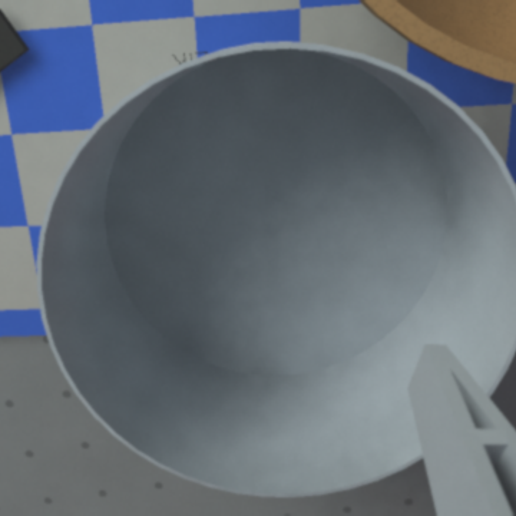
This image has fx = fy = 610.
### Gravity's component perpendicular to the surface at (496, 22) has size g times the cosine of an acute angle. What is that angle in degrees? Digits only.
56

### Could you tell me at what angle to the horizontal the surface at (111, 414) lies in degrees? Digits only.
89

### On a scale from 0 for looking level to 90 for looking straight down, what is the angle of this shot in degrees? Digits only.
70

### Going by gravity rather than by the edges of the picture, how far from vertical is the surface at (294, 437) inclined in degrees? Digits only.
1

